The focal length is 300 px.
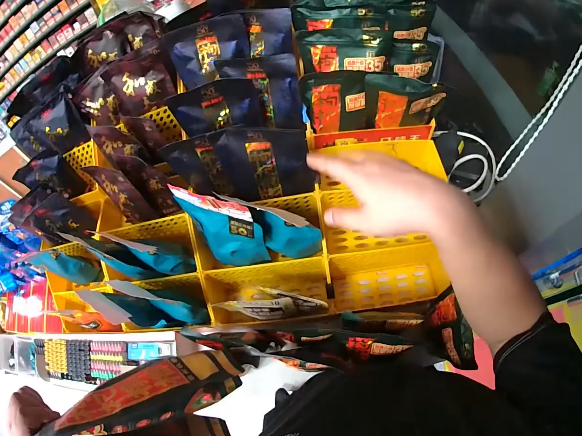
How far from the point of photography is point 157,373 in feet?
0.696

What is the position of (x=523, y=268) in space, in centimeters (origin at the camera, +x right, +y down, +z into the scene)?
(24.0, 4.8, 23.7)

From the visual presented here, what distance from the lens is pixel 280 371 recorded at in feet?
2.026

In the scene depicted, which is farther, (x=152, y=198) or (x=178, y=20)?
(x=152, y=198)

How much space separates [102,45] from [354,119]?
22.81 inches

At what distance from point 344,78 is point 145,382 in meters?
0.465

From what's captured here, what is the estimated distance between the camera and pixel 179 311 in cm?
52.3

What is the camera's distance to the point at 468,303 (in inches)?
10.88

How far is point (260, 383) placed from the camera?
22.51 inches

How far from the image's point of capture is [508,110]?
56.5 centimetres

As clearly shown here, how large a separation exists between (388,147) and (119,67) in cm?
57.5

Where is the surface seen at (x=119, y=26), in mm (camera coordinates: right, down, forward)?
(-389, -421, 467)

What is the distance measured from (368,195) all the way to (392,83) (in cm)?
25.5

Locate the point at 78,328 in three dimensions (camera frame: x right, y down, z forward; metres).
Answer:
(-0.671, 0.310, 0.694)

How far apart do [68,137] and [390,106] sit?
0.737 metres

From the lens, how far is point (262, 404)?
1.701ft

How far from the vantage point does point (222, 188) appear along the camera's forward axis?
1.848ft

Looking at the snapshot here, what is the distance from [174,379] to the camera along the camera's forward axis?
0.691ft

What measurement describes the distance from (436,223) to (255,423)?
19.08 inches
